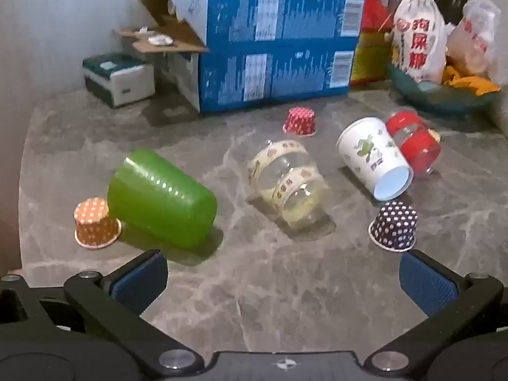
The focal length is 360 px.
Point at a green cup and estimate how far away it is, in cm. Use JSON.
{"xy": [155, 197], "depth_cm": 28.2}
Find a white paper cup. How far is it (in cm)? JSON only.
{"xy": [367, 147], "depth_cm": 38.6}
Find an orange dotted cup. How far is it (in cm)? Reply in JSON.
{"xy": [99, 229], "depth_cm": 29.0}
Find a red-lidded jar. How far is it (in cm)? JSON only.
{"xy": [420, 149], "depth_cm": 41.1}
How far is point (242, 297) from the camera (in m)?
0.27
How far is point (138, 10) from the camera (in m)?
0.62
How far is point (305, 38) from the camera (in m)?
0.57
